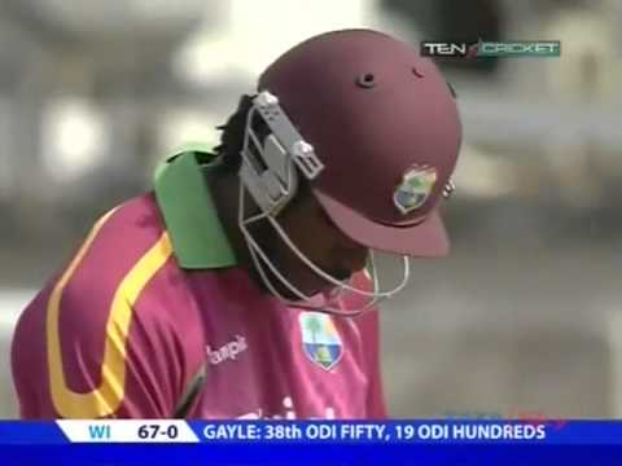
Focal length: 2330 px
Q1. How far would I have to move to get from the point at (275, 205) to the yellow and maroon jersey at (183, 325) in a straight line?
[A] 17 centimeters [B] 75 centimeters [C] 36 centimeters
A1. A

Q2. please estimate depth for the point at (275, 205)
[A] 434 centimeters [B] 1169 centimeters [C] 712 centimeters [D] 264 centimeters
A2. D

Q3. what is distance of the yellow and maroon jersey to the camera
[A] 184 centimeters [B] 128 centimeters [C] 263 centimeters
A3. C

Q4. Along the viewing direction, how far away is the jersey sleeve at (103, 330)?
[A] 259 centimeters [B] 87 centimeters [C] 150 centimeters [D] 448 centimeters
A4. A

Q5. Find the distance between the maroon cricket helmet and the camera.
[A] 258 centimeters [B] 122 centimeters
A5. A

